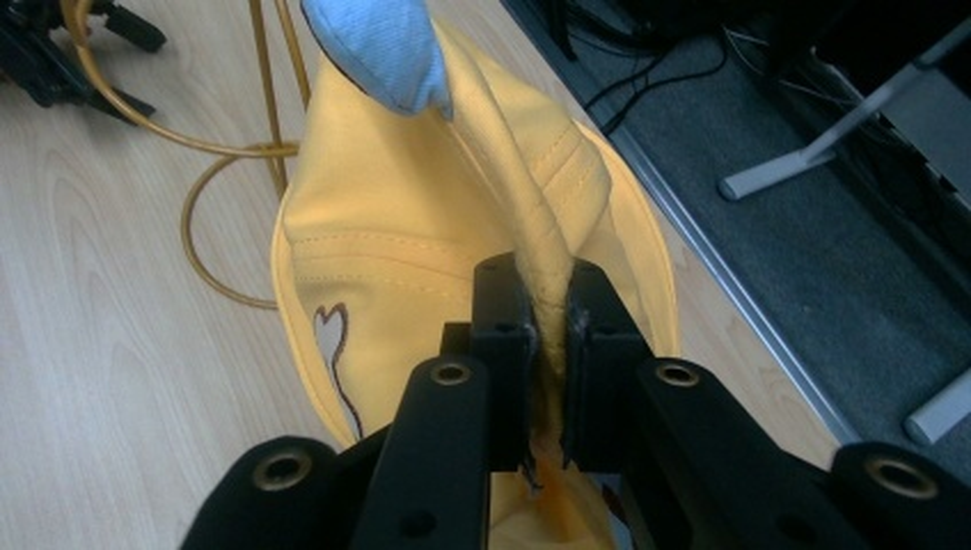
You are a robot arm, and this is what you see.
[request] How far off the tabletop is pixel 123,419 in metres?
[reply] 0.000
